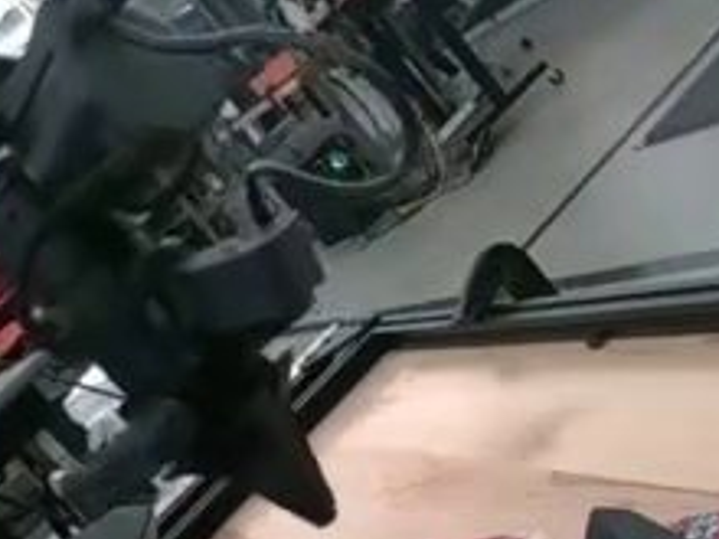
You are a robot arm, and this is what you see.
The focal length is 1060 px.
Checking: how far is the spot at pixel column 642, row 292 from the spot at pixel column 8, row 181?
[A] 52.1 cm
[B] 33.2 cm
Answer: [B] 33.2 cm
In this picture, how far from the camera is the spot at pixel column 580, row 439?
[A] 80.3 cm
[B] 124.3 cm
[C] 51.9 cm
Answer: [C] 51.9 cm
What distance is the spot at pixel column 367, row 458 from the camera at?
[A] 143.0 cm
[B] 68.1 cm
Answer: [B] 68.1 cm
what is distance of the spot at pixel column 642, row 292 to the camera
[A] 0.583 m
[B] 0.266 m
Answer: [A] 0.583 m
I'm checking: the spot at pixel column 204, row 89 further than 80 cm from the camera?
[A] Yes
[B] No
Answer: [B] No
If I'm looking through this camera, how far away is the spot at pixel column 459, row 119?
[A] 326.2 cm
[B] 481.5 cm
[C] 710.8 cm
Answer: [B] 481.5 cm
